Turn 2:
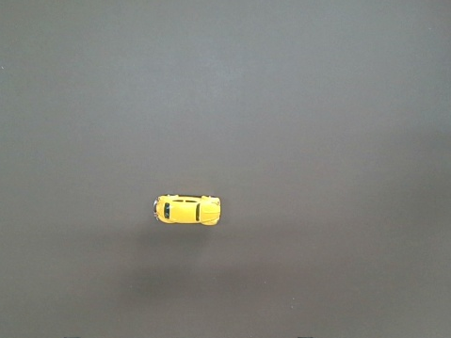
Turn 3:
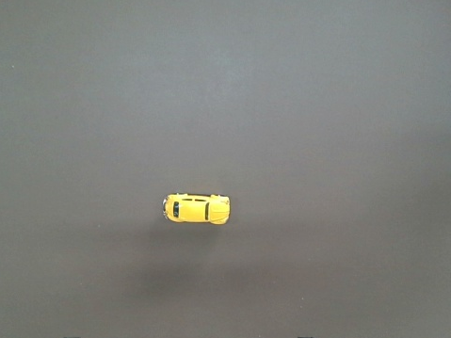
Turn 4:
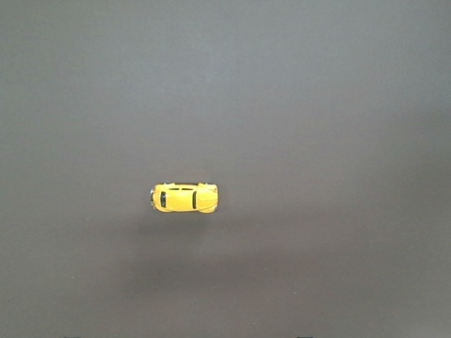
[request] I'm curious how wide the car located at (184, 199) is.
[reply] 4.6 cm
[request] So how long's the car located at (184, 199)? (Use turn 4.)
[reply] 11.0 cm
